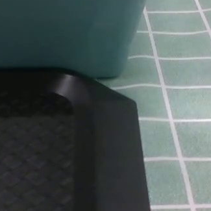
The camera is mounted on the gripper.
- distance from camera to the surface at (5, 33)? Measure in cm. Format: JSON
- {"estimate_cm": 39.3}
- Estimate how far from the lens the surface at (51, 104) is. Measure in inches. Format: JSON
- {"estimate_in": 15.4}
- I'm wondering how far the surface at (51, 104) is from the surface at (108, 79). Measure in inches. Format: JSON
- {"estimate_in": 2.2}
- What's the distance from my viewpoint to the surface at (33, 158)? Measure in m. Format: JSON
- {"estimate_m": 0.345}
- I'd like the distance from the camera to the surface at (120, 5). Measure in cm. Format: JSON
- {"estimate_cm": 38.2}
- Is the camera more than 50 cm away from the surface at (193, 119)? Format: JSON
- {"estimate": false}
